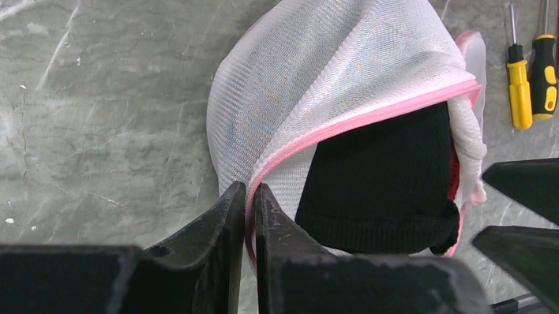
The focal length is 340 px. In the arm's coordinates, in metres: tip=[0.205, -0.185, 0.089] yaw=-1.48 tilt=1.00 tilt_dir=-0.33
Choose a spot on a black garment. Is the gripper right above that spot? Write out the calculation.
Black garment: pixel (375, 209)
Spot straight below the gripper: (189, 173)
Gap right in the picture ≈ 0.075 m
Gap up in the picture ≈ -0.016 m
Picture right, in the arm's axes = (cos(yaw), sin(yaw)) = (cos(-1.48), sin(-1.48)) = (0.091, -0.996)
Picture up, in the arm's axes = (-sin(yaw), cos(yaw)) = (0.996, 0.091)
Move = gap right * picture right + gap up * picture up = 0.075 * (0.091, -0.996) + (-0.016) * (0.996, 0.091) = (-0.009, -0.076) m
Target = tip + move = (0.205, -0.185) + (-0.009, -0.076) = (0.196, -0.261) m
Length of the move = sqrt((-0.009)^2 + (-0.076)^2) = 0.077 m
Lined up (within 0.02 m)? 0.077 >= 0.02, so no
